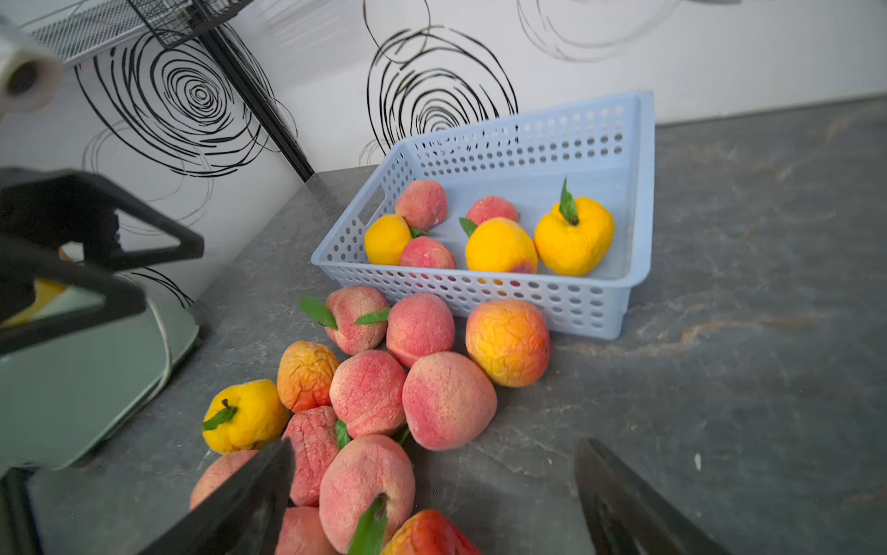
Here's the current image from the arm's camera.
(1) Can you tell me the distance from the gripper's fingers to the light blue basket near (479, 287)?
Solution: Roughly 0.190 m.
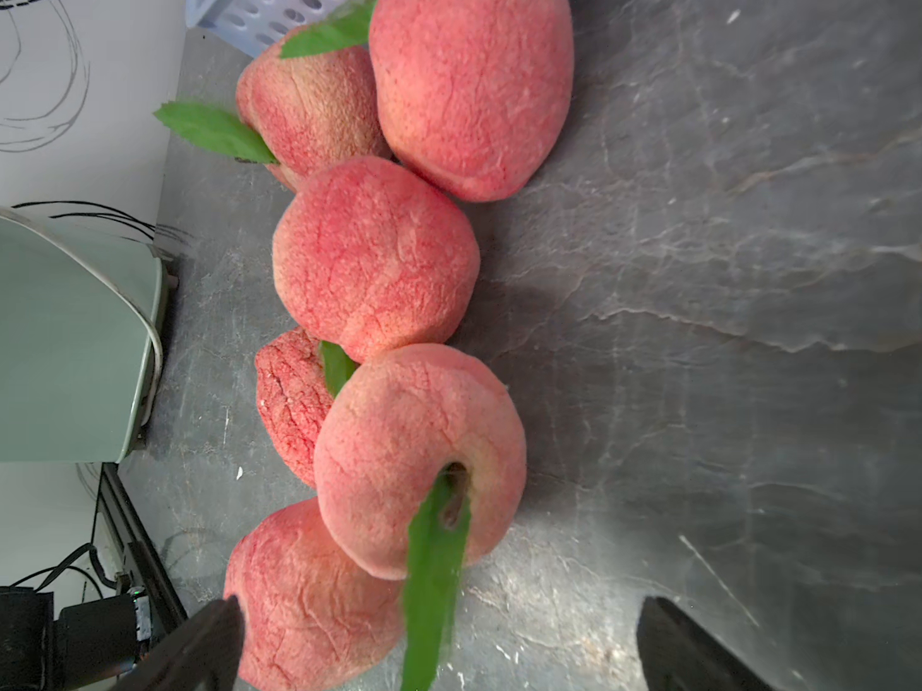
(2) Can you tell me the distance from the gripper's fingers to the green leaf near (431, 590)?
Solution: Roughly 0.009 m.
